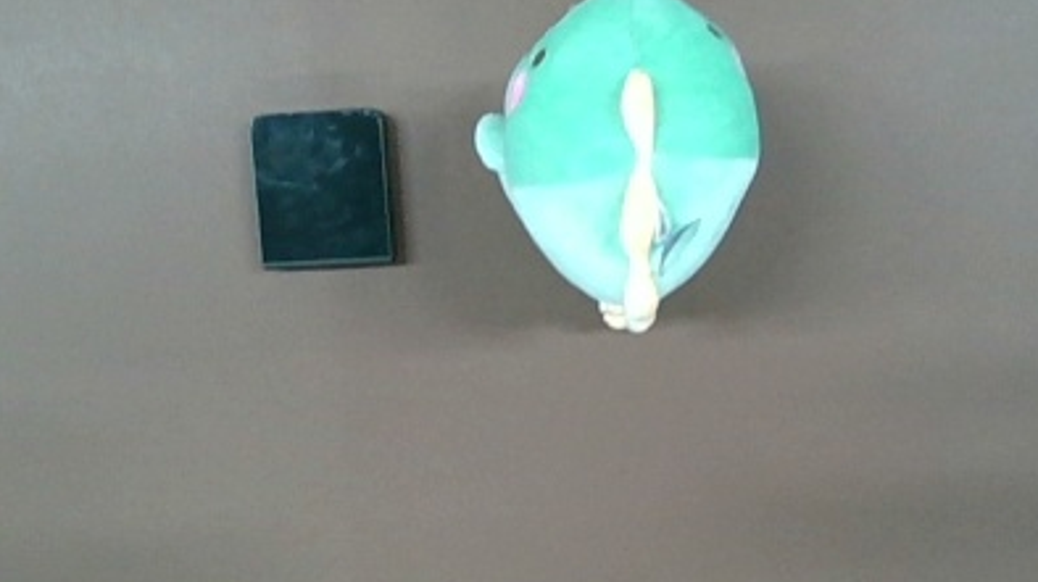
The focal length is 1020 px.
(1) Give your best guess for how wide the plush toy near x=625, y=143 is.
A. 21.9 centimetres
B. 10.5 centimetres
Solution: B
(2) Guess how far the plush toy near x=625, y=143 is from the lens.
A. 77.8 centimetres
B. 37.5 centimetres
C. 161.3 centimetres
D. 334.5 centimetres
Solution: B
